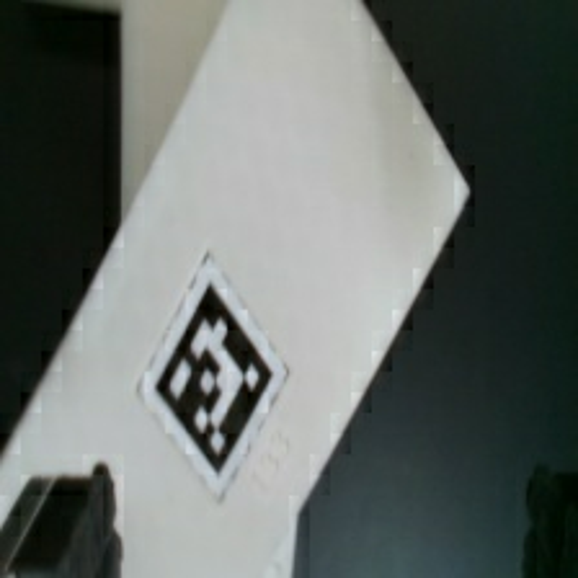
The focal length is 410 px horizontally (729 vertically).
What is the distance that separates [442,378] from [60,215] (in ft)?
0.828

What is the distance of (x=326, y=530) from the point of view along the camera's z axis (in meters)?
0.286

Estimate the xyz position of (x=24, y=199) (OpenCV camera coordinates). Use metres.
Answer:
(-0.157, -0.028, 0.239)

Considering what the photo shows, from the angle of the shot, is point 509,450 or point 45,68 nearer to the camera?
point 45,68

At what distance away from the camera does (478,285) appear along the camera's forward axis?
27.9 centimetres

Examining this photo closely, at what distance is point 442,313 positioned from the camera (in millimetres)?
278

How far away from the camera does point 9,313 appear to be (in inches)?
9.64

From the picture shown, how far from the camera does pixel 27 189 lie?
23.9cm

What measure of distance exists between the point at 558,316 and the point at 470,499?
9.5cm

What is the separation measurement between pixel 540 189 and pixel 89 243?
0.292 meters

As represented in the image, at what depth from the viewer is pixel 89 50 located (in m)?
0.235

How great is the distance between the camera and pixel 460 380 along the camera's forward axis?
0.937 ft

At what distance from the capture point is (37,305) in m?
0.247

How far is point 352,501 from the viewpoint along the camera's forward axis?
286mm

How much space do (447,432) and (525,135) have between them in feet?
0.406

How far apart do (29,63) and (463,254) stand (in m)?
0.274

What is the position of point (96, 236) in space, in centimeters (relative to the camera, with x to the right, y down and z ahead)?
(-11.8, -1.6, 24.7)

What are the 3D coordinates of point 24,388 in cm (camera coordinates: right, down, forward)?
(-16.5, 3.6, 25.1)

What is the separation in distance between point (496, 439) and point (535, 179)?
10.6 centimetres

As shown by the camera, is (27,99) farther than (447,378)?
No

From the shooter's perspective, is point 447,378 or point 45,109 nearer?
point 45,109
